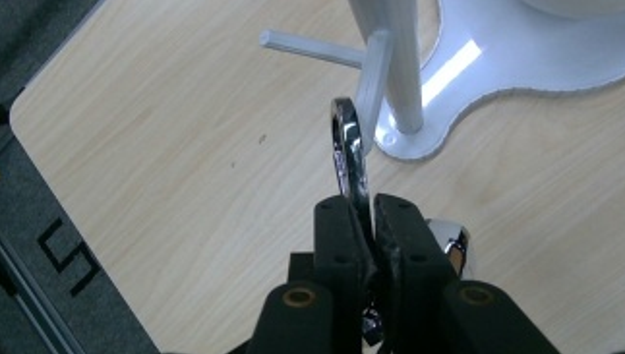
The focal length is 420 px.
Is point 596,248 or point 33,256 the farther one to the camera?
point 33,256

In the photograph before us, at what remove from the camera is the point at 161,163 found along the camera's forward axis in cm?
36.4

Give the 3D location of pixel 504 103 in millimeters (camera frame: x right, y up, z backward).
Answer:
(139, 53, -302)

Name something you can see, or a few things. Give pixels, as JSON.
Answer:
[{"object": "key ring", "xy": [349, 149]}]

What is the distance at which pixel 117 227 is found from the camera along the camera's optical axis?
369 mm

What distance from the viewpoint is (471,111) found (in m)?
0.31

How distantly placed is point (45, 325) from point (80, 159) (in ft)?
2.84

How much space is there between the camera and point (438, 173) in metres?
0.31

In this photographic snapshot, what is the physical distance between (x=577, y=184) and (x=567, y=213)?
0.02 metres

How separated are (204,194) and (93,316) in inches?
32.82

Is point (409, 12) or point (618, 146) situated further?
point (618, 146)

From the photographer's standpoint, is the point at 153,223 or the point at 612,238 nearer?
the point at 612,238

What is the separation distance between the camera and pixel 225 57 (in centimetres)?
35.7

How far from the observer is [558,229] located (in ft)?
0.93

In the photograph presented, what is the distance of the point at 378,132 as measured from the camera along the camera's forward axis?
310 mm

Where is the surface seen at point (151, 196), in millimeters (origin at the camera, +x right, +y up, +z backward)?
(-137, -17, -363)

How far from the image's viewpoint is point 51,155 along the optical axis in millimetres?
393
